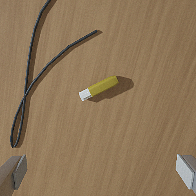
pixel (132, 173) camera distance - 32.2 cm
the plug near (99, 88) camera distance - 26.8 cm
pixel (114, 74) camera distance - 27.7 cm
pixel (76, 25) camera distance - 25.7 cm
pixel (172, 70) camera distance - 27.8 cm
pixel (91, 7) camera distance - 25.2 cm
camera-to-pixel (119, 195) distance - 33.3 cm
